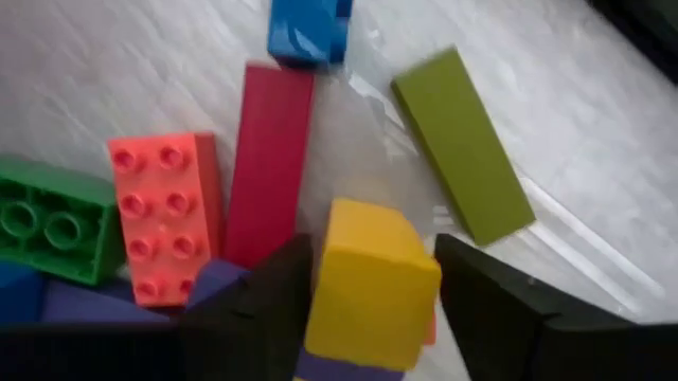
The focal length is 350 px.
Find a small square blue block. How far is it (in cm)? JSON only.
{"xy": [309, 21], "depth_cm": 10.2}
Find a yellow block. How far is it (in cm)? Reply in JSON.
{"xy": [377, 287], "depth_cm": 8.3}
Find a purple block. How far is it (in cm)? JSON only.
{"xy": [309, 366], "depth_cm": 11.2}
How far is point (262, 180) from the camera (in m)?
0.13
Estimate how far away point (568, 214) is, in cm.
14.1
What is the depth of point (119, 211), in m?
0.13
